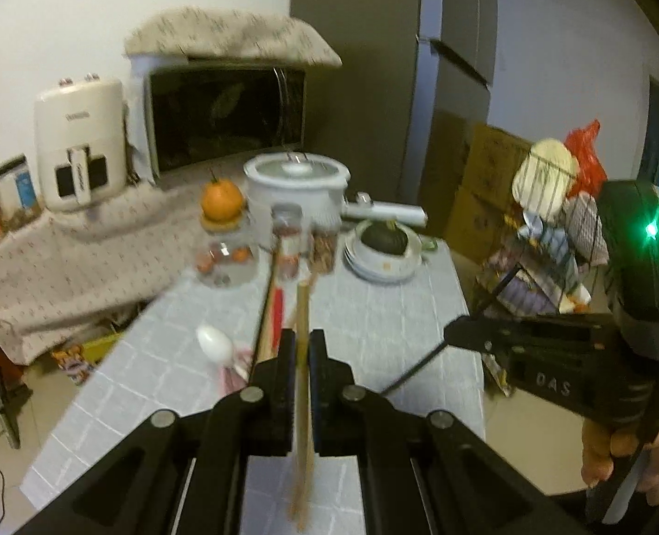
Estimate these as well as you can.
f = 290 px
I'm wondering how far the point at column 95, row 346 is from the point at column 224, row 294. I need it in cm. Roughly is fine.
roughly 37 cm
Camera distance of the point at column 389, row 153, in cm? Roughly is fine.
roughly 82 cm
Checking: how far is the point at column 380, row 421 from the point at column 93, row 173, in cm? Roughly is fine.
roughly 67 cm
How far away from the viewer does the point at column 380, row 421 sit, in cm? Roughly is fine.
roughly 7 cm
How distant is the point at column 389, row 153 from the point at column 269, row 168, in cm? Roughly is fine.
roughly 41 cm
